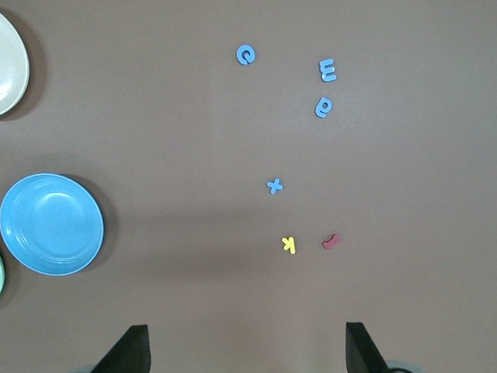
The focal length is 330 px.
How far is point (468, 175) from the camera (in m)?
0.62
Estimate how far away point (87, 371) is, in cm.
70.3
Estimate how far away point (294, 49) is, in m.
0.59
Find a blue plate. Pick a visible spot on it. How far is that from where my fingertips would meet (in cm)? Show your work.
Where the fingertips would meet: at (247, 329), depth ≈ 16.4 cm
Blue plate: at (50, 217), depth ≈ 64.1 cm
Forward = object depth − fingertip depth = 64.1 − 16.4 = 47.7 cm
Right of the fingertips ≈ -41.5 cm
Down from the fingertips ≈ -4.2 cm
Distance = √(forward² + right² + down²) = √(47.7² + (-41.5)² + (-4.2)²) = 63.4 cm
